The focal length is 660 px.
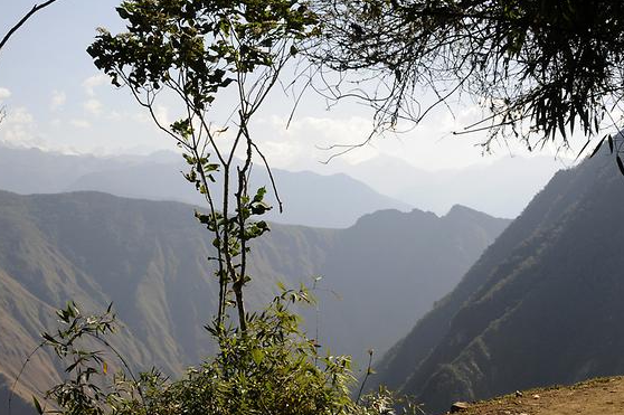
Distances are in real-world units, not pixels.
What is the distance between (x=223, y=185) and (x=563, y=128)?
4032 millimetres

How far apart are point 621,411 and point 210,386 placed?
550 cm

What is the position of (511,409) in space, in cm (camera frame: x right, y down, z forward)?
(268, 272, 861)

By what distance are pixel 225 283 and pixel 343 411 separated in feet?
6.31

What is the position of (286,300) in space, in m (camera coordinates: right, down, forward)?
(-0.24, 0.89, 6.36)

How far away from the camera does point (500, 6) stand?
4962mm

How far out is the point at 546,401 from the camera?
29.7 ft

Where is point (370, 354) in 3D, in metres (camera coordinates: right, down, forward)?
(0.55, 1.36, 6.08)

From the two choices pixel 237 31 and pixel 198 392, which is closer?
pixel 198 392

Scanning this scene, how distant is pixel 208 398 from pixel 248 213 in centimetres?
240

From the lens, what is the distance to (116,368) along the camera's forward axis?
5.58m

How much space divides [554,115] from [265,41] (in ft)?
11.5

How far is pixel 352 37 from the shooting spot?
599 centimetres

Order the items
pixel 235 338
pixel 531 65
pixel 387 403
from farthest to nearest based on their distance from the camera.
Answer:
1. pixel 387 403
2. pixel 235 338
3. pixel 531 65

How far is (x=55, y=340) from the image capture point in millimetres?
5293

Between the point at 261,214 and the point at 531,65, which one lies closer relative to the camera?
the point at 531,65

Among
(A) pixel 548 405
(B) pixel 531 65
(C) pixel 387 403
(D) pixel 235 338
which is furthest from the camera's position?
(A) pixel 548 405

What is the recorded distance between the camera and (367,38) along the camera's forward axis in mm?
5916

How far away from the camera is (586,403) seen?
338 inches

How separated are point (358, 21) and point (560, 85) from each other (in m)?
2.24

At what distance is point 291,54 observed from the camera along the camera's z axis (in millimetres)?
7139

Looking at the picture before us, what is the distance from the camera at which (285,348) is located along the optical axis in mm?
5846
